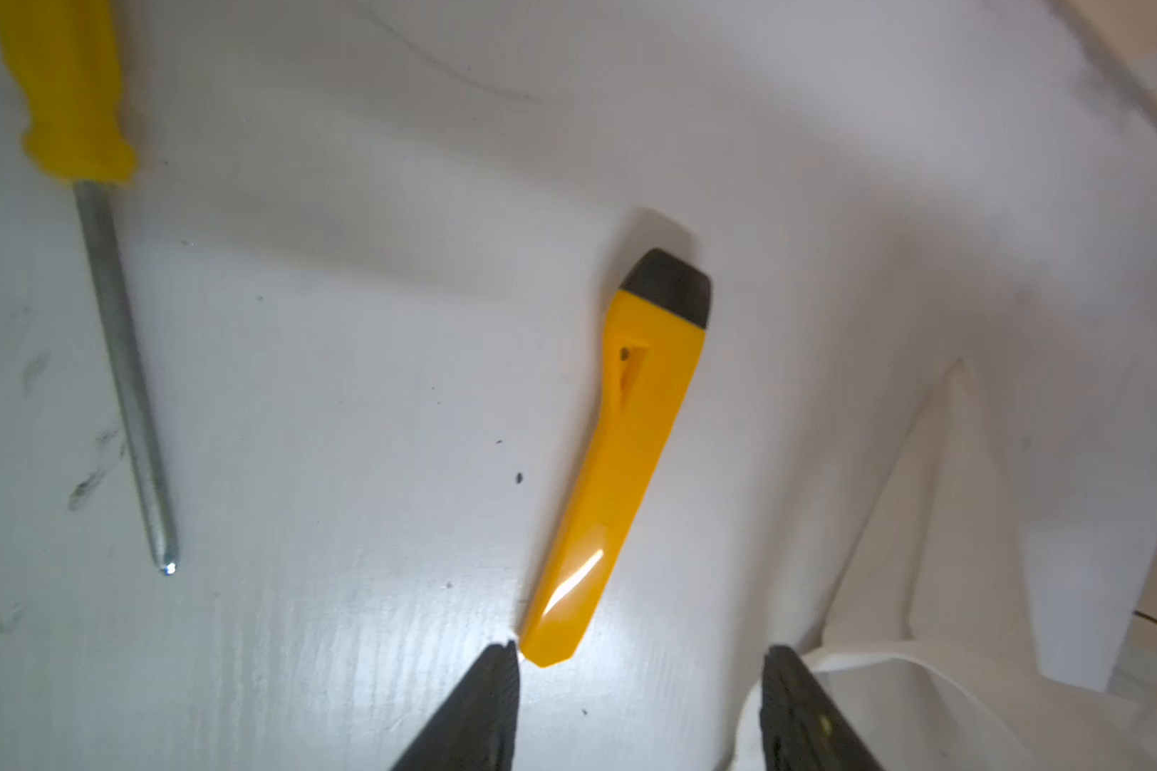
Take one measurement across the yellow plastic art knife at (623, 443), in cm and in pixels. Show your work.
True span ≈ 15.2 cm
Edges: (566, 659), (674, 257)
Span in the image = √((674 - 566)² + (659 - 257)²) = 416 px
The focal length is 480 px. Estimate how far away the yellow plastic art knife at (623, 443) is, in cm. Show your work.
Depth = focal length · true span / span in the image = 480 · 15.2 / 416 = 17.5 cm
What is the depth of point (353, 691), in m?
0.165
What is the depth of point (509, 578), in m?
0.182
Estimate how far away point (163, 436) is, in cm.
12.9
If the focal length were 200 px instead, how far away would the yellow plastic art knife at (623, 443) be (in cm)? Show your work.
Depth = focal length · true span / span in the image = 200 · 15.2 / 416 = 7.3 cm
